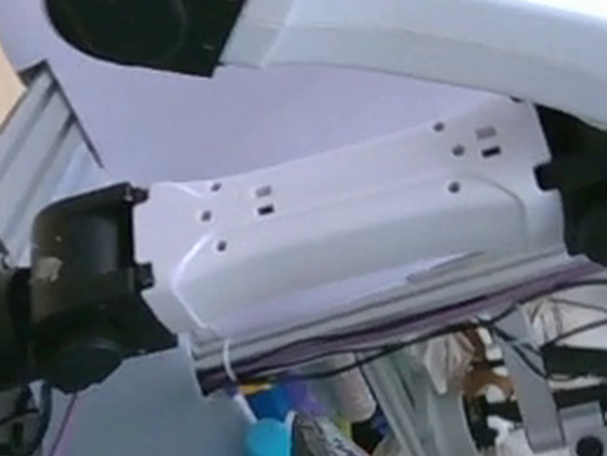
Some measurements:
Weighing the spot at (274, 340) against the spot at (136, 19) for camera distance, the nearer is the spot at (136, 19).
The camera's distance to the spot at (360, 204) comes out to 470 millimetres.
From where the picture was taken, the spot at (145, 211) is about 497 millimetres away.
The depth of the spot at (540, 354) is 916 millimetres.
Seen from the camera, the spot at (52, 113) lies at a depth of 780 millimetres.
